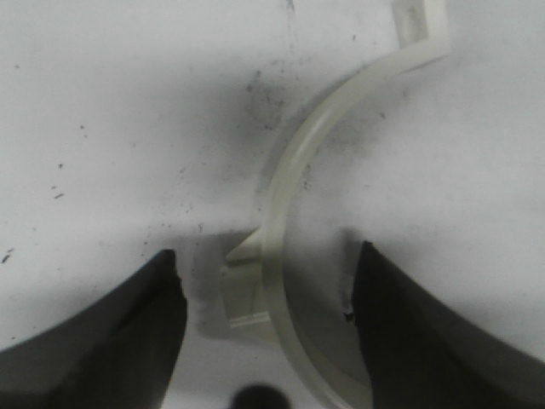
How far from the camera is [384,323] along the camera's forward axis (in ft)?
0.333

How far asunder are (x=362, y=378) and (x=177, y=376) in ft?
0.199

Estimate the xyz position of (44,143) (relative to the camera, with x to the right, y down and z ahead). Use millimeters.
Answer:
(-70, -13, 129)

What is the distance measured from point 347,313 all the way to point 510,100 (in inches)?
3.38

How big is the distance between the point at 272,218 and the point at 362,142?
37mm

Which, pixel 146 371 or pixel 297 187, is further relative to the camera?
pixel 297 187

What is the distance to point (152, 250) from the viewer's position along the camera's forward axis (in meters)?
0.133

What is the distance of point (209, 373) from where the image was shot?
137mm

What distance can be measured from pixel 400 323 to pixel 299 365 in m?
0.052

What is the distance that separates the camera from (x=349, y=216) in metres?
0.135

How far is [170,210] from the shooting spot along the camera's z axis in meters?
0.132

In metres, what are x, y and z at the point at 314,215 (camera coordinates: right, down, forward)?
(0.013, 0.009, 0.134)

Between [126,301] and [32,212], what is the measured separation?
0.204ft

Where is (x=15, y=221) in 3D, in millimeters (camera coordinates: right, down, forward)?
(-80, 11, 130)

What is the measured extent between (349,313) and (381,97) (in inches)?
2.76

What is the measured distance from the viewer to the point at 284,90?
13.0 cm

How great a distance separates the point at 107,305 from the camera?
87 millimetres

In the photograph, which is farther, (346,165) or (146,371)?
(346,165)

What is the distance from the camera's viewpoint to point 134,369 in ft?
0.280

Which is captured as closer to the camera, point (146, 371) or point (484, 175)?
point (146, 371)

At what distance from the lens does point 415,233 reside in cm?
13.6
